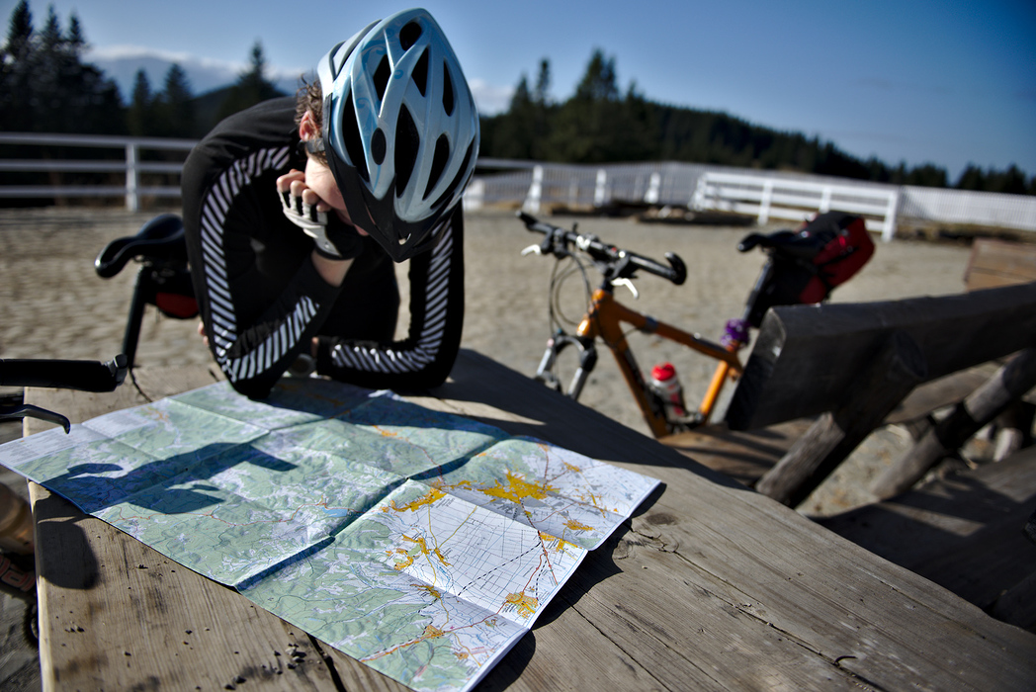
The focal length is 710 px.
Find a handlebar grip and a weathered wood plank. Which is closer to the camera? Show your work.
Handlebar grip: at (660, 268), depth ≈ 152.0 cm
Weathered wood plank: at (846, 420), depth ≈ 131.1 cm
Depths: 131.1 < 152.0
Answer: weathered wood plank
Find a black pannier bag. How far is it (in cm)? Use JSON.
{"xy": [808, 261], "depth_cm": 189.4}
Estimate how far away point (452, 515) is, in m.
0.884
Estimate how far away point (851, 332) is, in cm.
118.4
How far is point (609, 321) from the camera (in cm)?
173.6
